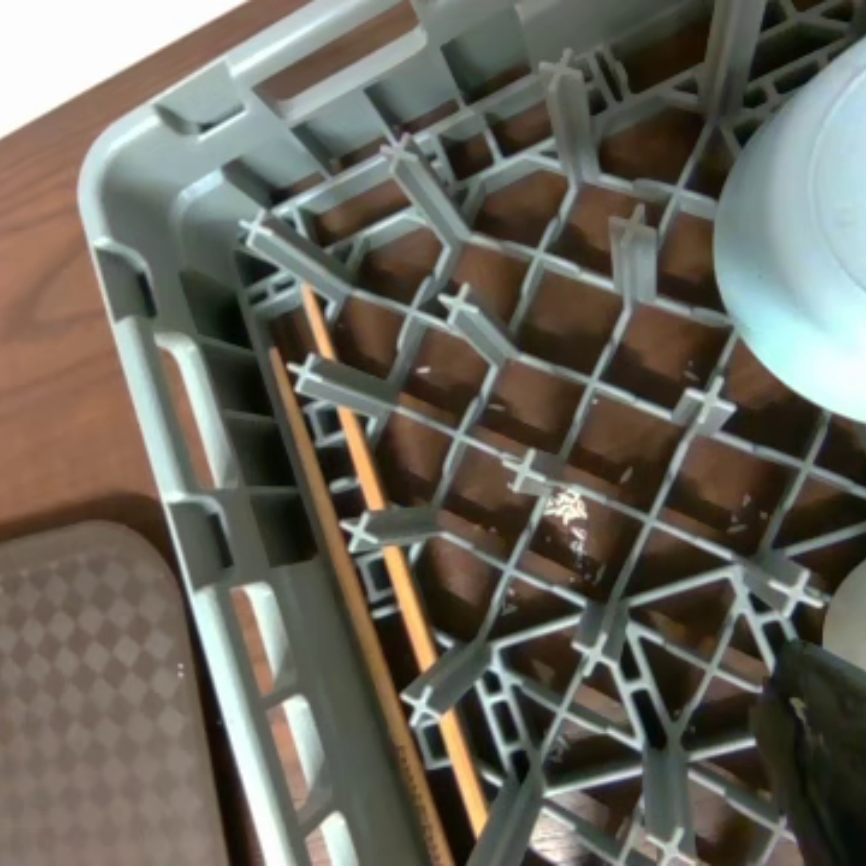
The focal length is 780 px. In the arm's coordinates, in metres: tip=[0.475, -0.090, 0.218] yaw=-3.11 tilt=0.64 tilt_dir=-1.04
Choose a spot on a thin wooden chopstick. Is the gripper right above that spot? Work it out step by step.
Thin wooden chopstick: at (410, 604)
Spot straight below the gripper: (555, 590)
Gap right in the picture: about -0.054 m
Gap up in the picture: about -0.006 m
Picture right, in the arm's axes = (cos(yaw), sin(yaw)) = (cos(-3.11), sin(-3.11)) = (-1.000, -0.032)
Picture up, in the arm's axes = (-sin(yaw), cos(yaw)) = (0.032, -1.000)
Move = gap right * picture right + gap up * picture up = -0.054 * (-1.000, -0.032) + (-0.006) * (0.032, -1.000) = (0.054, 0.008) m
Target = tip + move = (0.475, -0.090) + (0.054, 0.008) = (0.529, -0.082) m
Length of the move = sqrt(0.054^2 + 0.008^2) = 0.055 m
Lined up (within 0.02 m)? 0.055 >= 0.02, so no
